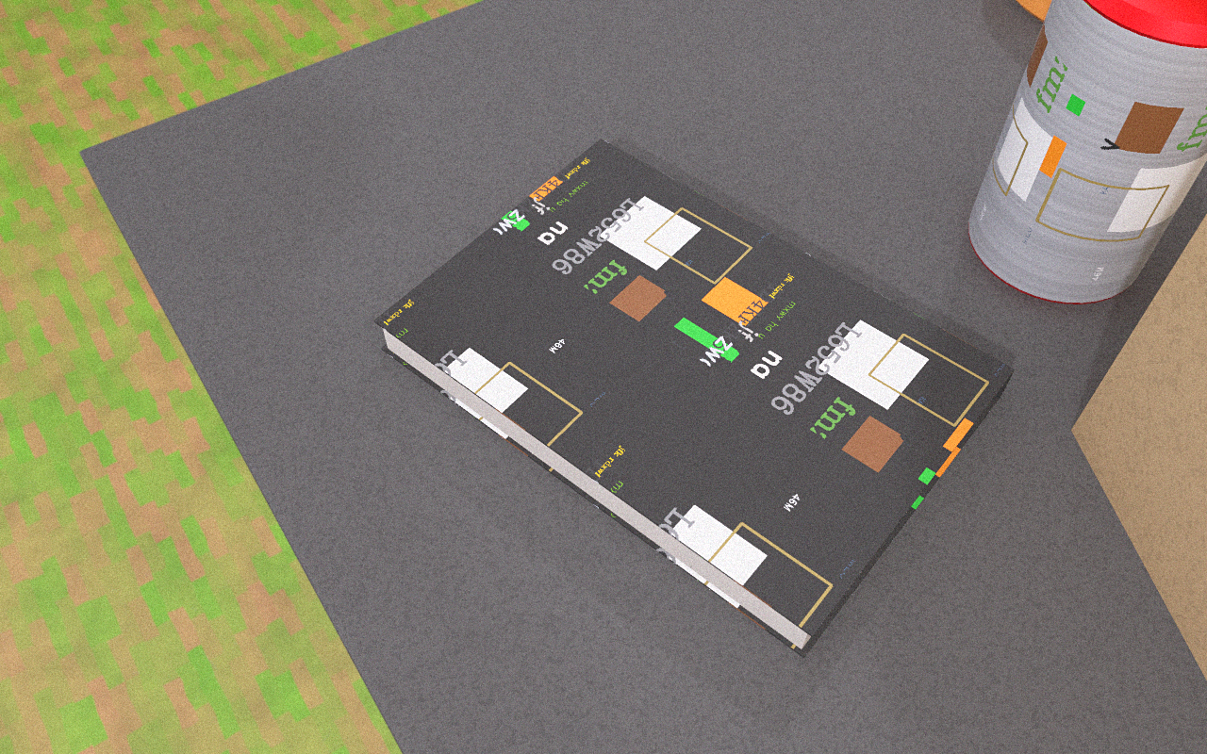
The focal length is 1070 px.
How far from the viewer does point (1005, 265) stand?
401 millimetres

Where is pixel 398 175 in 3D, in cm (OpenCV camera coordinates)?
(-8.6, -8.4, 44.7)

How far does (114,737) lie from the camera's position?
1204mm

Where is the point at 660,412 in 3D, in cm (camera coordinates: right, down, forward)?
(1.9, 1.2, 35.5)

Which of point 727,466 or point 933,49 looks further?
point 933,49

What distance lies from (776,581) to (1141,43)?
19.1cm

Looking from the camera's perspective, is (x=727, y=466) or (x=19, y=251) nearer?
(x=727, y=466)

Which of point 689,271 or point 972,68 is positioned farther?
point 972,68

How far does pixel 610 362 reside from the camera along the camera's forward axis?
0.367 m

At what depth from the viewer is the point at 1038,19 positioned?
511 mm

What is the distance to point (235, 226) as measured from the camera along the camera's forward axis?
0.429 m

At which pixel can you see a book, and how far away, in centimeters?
[700, 383], 36.2 centimeters

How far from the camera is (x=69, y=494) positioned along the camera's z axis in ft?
4.569

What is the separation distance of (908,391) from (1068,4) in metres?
0.130

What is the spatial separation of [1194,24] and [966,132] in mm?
156

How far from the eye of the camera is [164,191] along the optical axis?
0.441m

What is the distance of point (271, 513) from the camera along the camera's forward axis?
4.514 feet
